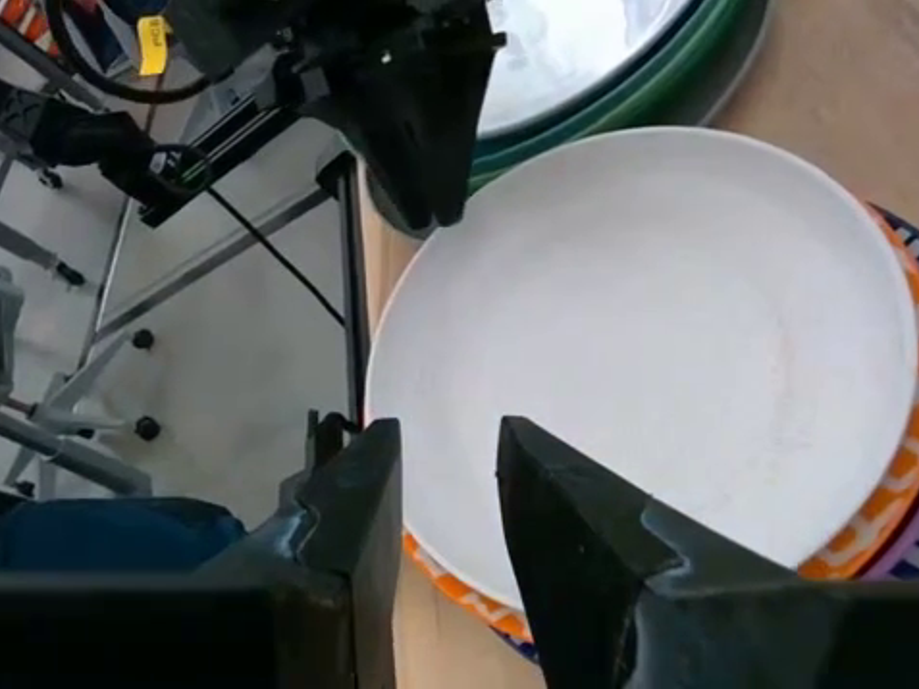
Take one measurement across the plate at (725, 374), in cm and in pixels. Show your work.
Actual size ≈ 19.4 cm
Edge pixels: (367, 403), (915, 315)
Size in the image = √((915 − 367)² + (403 − 315)²) = 555 px
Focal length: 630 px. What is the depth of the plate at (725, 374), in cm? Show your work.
Depth = focal length × actual size ÷ size in the image = 630 × 19.4 ÷ 555 = 22.0 cm
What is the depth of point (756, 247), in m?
0.229
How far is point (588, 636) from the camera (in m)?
0.073
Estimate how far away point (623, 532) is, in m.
0.065
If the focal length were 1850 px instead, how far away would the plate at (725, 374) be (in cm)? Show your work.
Depth = focal length × actual size ÷ size in the image = 1850 × 19.4 ÷ 555 = 64.7 cm
